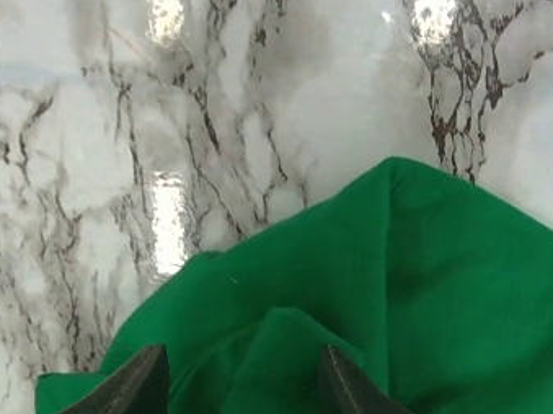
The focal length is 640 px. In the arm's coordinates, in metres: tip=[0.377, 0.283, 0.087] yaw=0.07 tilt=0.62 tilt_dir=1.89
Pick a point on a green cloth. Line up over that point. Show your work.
Green cloth: pixel (470, 312)
Where the gripper would land: (257, 330)
Error right in the picture ≈ 0.059 m
Error up in the picture ≈ -0.004 m
Picture right, in the arm's axes = (cos(yaw), sin(yaw)) = (cos(0.07), sin(0.07)) = (0.998, 0.070)
Picture up, in the arm's axes = (-sin(yaw), cos(yaw)) = (-0.070, 0.998)
Move = error right · picture right + error up · picture up = 0.059 · (0.998, 0.070) + (-0.004) · (-0.070, 0.998) = (0.059, 0.000) m
New position = tip + move = (0.377, 0.283) + (0.059, 0.000) = (0.436, 0.283) m
Length of the move = √(0.059² + 0.000²) = 0.059 m
Lined up before the move (within 0.02 m)? 0.059 ≥ 0.02, so no
